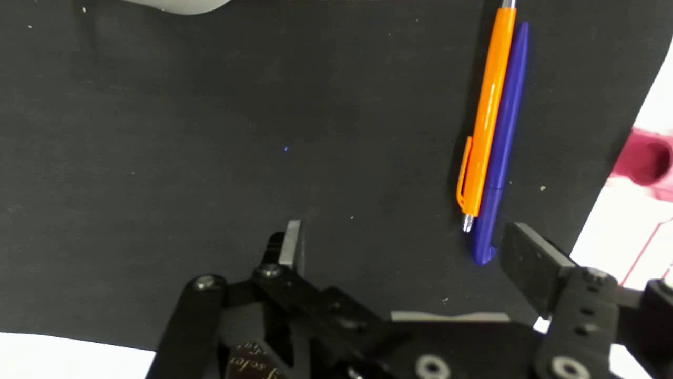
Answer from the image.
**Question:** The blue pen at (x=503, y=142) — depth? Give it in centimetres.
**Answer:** Close to 20.1 cm.

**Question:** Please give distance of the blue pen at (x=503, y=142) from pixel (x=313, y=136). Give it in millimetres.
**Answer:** It's about 107 mm.

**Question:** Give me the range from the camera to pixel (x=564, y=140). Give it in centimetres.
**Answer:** It's about 20.9 cm away.

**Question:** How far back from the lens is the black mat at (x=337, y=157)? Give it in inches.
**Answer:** Close to 8.4 in.

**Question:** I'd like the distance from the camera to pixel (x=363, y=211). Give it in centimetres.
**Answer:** Close to 22.5 cm.

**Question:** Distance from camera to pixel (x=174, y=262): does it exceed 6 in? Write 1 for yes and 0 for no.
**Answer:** 1

